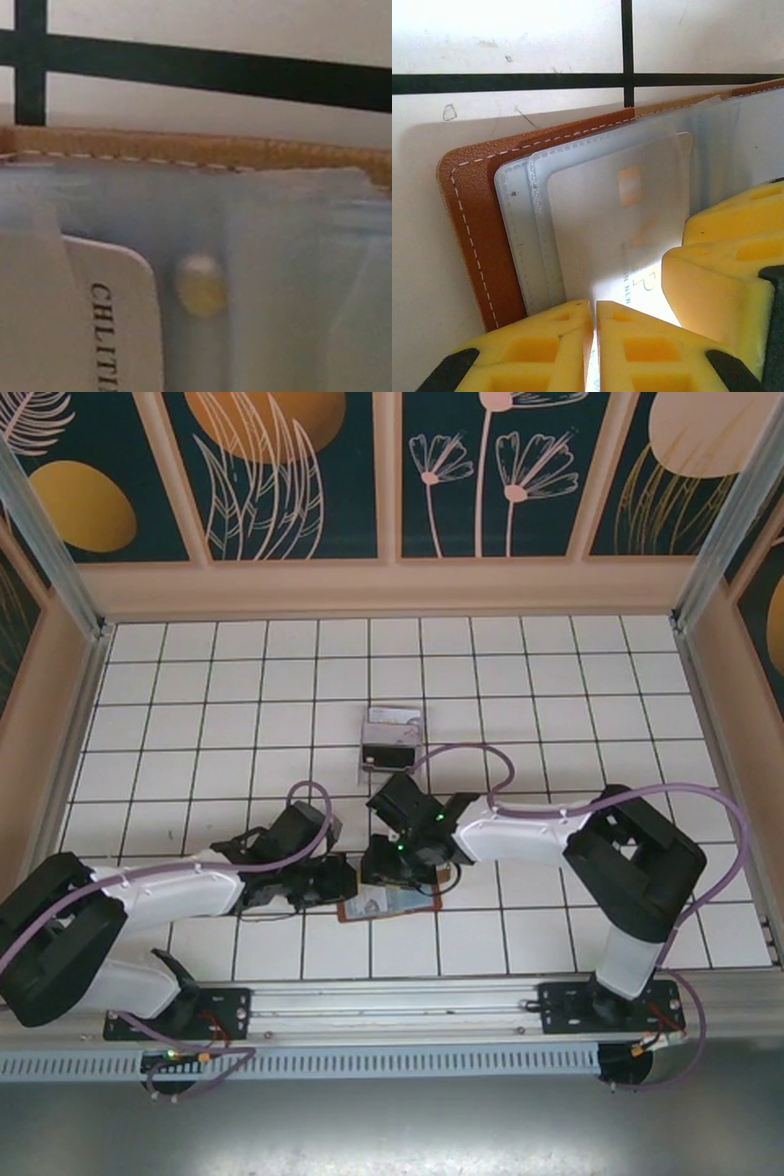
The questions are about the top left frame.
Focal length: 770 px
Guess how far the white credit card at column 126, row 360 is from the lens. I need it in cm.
about 8.0 cm
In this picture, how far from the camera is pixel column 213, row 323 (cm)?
about 7.7 cm
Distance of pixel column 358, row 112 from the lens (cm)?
about 7.4 cm
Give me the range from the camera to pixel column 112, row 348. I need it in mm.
about 80 mm
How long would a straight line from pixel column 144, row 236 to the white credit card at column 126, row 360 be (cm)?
about 1.4 cm
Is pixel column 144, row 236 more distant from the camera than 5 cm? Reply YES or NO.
YES
